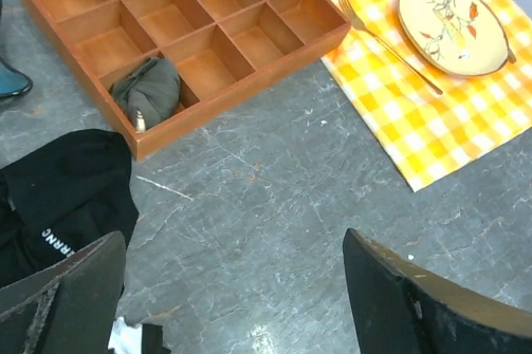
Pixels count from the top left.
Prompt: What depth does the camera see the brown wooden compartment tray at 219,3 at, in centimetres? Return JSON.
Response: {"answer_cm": 57.4}

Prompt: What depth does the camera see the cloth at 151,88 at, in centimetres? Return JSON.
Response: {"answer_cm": 45.5}

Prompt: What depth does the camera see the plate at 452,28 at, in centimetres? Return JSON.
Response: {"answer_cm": 67.2}

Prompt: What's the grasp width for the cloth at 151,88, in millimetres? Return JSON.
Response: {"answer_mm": 74}

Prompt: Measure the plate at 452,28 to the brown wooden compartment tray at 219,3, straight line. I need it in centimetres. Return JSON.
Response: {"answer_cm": 38.8}

